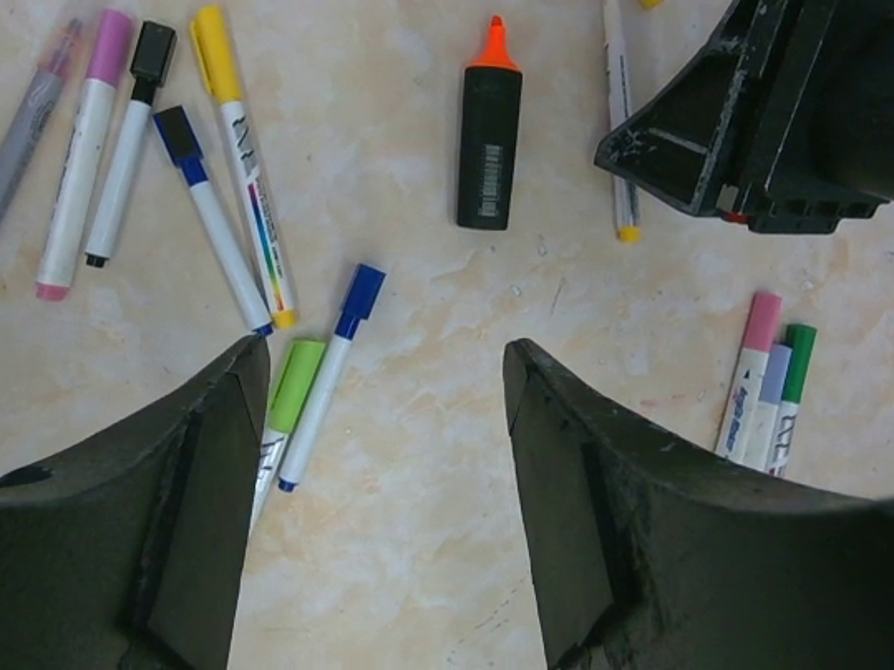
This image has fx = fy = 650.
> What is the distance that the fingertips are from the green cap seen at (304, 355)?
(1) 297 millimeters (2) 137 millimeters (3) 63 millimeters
2
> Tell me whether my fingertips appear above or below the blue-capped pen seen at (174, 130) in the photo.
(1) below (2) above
1
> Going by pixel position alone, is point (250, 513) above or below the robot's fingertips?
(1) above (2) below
2
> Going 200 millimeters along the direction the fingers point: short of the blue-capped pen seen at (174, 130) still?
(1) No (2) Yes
1
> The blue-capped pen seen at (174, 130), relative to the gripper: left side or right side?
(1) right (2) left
2
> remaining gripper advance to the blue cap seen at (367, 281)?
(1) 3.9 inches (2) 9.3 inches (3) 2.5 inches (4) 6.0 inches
1
